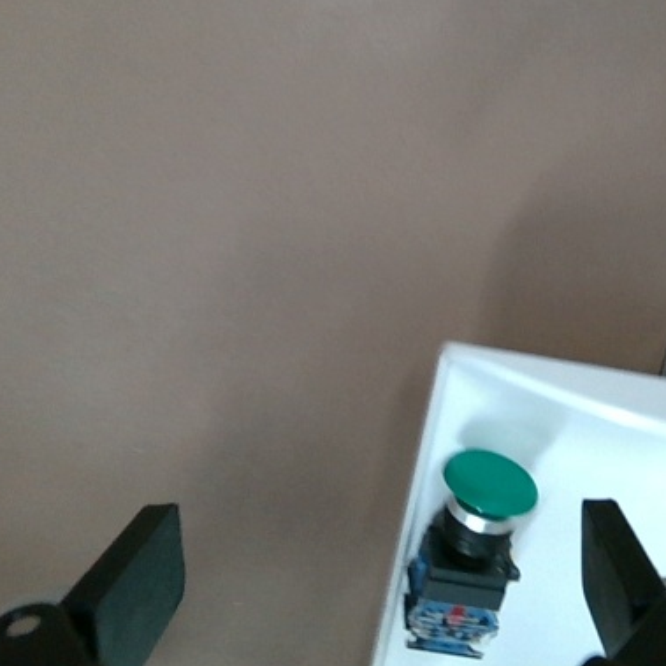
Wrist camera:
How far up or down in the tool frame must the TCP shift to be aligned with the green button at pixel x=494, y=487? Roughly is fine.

3 cm down.

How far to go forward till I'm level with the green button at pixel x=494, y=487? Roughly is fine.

8 cm.

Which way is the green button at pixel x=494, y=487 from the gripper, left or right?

Right.

